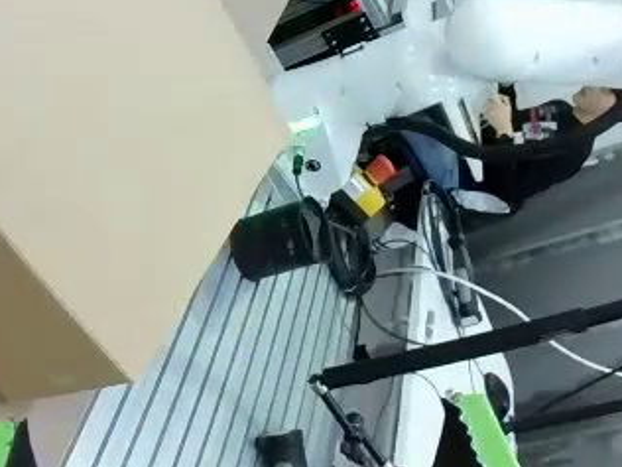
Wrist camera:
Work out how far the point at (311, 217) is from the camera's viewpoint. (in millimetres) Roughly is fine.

864 mm.

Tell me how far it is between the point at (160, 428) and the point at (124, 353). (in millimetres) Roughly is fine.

roughly 383 mm

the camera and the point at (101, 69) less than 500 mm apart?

Yes

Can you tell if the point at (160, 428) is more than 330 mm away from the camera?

Yes

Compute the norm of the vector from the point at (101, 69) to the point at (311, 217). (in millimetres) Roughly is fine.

549 mm

